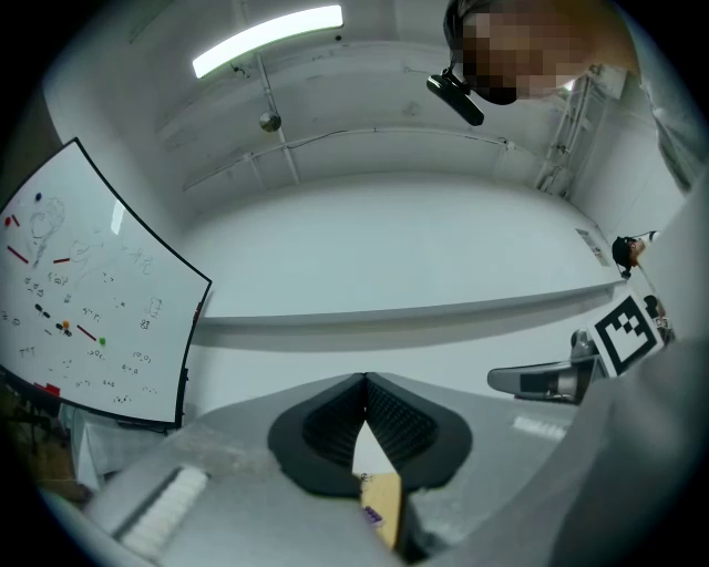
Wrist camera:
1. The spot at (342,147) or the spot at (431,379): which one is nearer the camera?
The spot at (431,379)
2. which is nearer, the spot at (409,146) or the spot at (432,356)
The spot at (432,356)
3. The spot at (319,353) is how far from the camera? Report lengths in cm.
80.1 centimeters
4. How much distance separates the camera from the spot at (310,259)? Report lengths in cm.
94.1 centimeters
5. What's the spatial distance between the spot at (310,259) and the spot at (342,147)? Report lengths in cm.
122.7 centimeters
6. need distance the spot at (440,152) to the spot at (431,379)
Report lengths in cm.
193.5 centimeters
